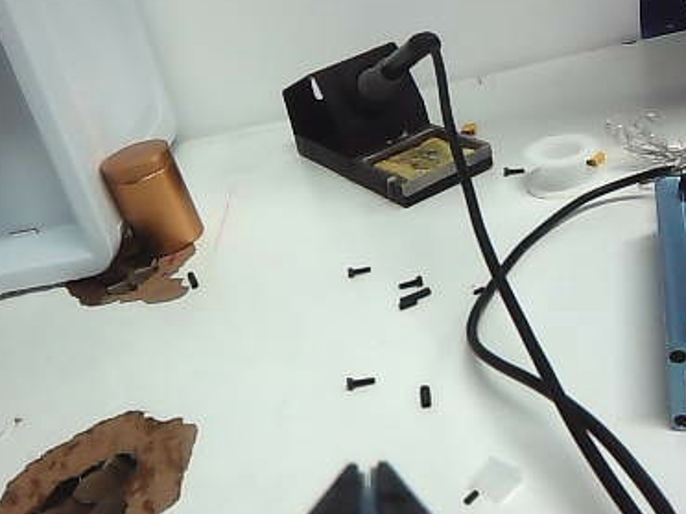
Relative to the camera, the tape roll sits at a depth of 511 millimeters.
Measured across, the tape roll comes to 36 millimeters.
